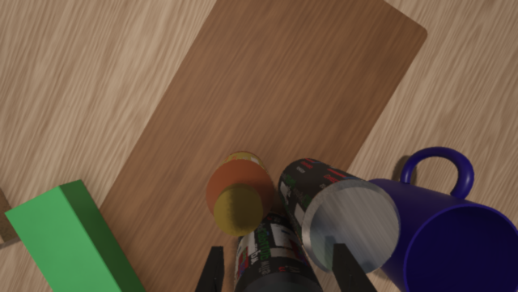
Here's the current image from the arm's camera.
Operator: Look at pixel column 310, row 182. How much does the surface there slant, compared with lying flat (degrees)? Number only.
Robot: 90
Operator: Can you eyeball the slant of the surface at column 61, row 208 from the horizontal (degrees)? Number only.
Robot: 0
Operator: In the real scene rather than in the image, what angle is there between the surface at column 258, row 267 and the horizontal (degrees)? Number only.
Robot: 90
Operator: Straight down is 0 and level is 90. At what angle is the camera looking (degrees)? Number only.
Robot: 5
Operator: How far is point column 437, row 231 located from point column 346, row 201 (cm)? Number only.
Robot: 17.3
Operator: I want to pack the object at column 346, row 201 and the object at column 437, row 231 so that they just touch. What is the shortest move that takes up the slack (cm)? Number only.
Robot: 1.7
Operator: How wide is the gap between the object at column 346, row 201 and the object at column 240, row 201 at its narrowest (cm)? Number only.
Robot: 1.5
